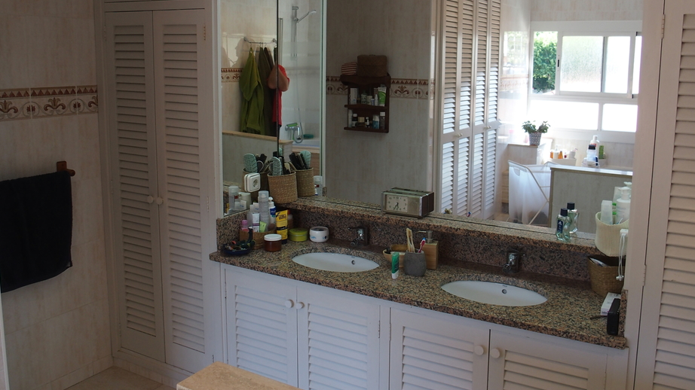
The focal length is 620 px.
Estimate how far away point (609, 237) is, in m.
2.35
